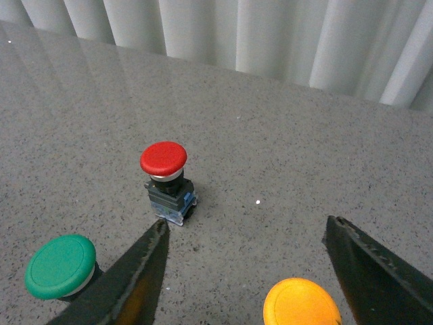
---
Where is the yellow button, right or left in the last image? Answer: Right.
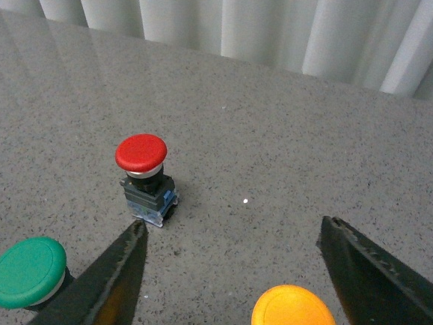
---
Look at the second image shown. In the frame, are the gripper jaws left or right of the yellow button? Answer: Left.
